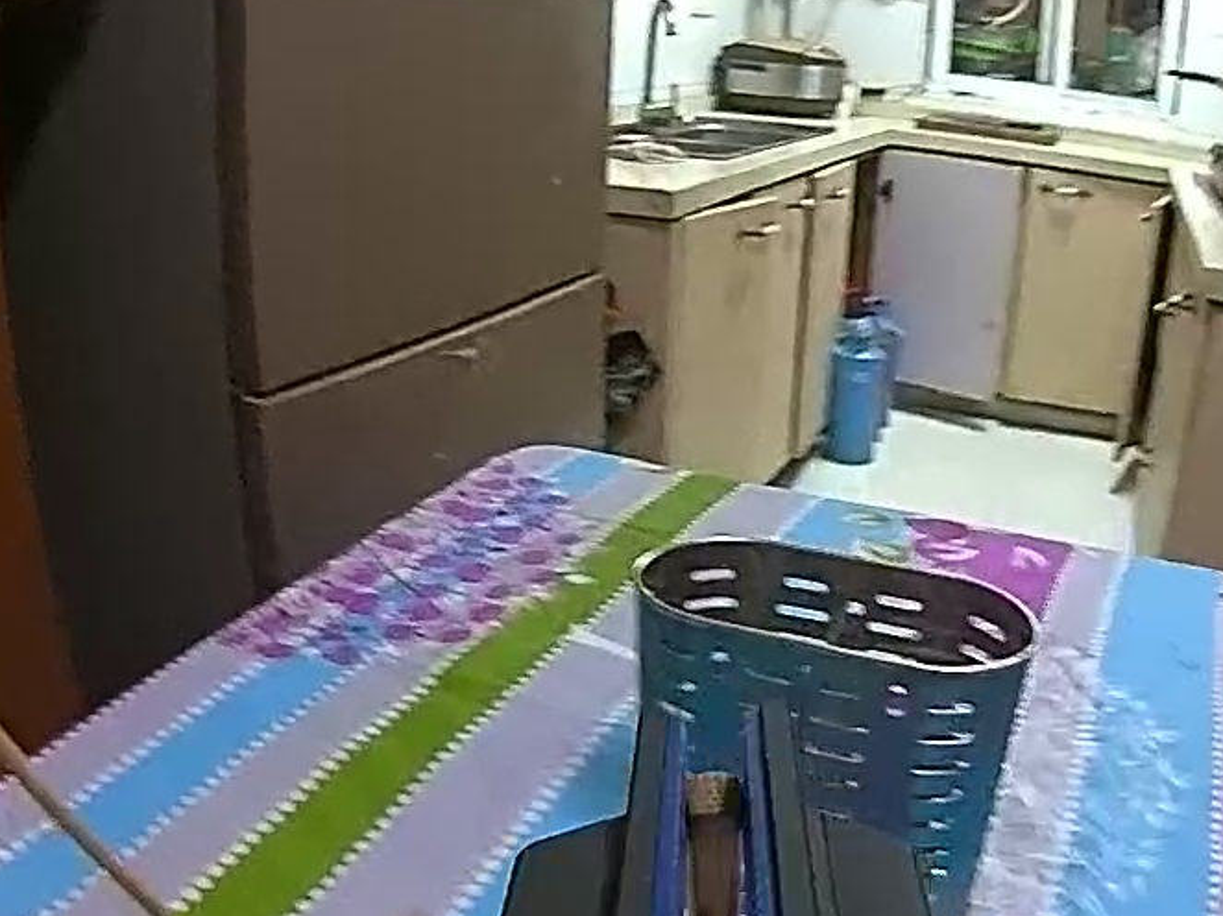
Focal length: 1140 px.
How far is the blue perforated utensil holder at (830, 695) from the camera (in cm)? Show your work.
True size ≈ 14.2 cm
Edges: (639, 664), (1004, 760)
Size in the image = √((1004 − 639)² + (760 − 664)²) = 377 px
Distance = focal length × true size ÷ size in the image = 1140 × 14.2 ÷ 377 = 42.9 cm
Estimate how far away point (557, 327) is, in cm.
128.0
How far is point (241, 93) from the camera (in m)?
0.806
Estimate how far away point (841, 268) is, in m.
2.719
